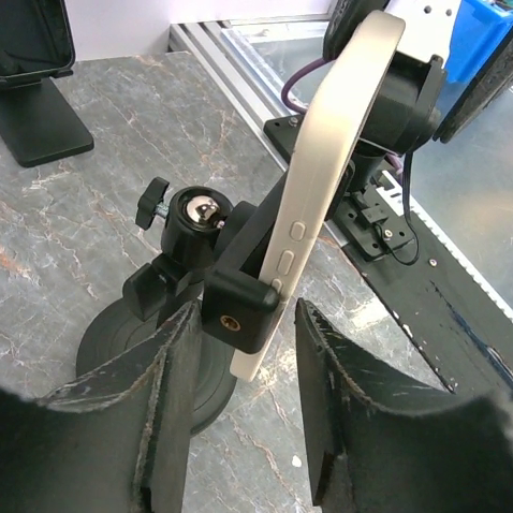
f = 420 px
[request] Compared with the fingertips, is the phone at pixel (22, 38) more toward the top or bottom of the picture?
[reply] The phone at pixel (22, 38) is nearer the top of the picture than the fingertips.
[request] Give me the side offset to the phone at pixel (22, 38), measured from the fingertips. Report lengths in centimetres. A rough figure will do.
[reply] It's 18 cm left.
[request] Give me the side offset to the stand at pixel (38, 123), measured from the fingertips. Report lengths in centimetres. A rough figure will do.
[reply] It's 20 cm left.
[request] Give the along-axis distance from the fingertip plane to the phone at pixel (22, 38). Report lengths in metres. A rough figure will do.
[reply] Around 0.27 m to go.
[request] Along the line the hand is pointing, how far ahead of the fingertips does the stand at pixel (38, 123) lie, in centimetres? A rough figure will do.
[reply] Looks like 27 cm.
